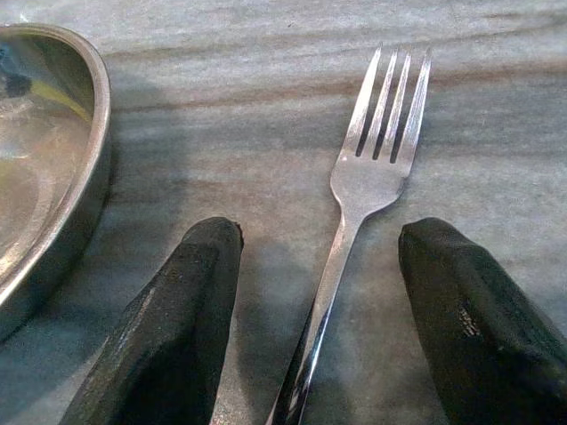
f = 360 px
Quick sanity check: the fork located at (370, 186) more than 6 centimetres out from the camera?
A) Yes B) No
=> A)
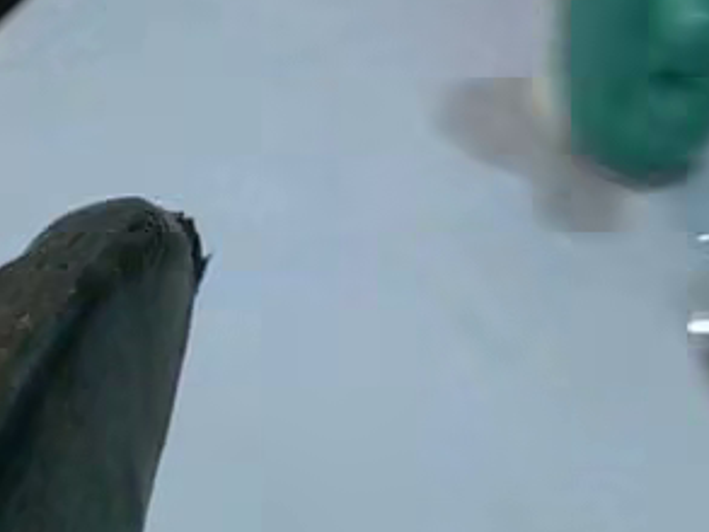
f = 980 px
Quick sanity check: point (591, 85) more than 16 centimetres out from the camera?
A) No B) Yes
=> B)
